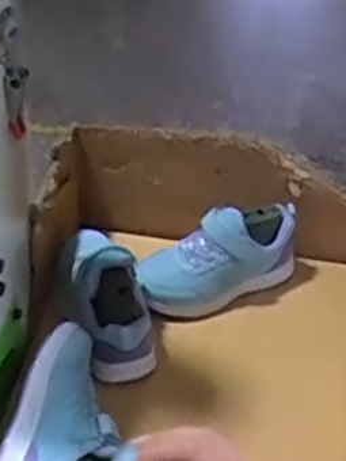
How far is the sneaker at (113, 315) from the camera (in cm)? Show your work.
Edge pixels: (83, 228), (125, 382)
Real span across the view ≈ 15.2 cm
Span in the image = √((125 - 83)² + (382 - 228)²) = 160 px
Focal length ≈ 770 px
Distance = focal length · real span / span in the image = 770 · 15.2 / 160 = 73.2 cm
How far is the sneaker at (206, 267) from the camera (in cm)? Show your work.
Edge pixels: (137, 280), (296, 210)
Real span across the view ≈ 17.4 cm
Span in the image = √((296 - 137)² + (280 - 210)²) = 174 px
Distance = focal length · real span / span in the image = 770 · 17.4 / 174 = 77.0 cm
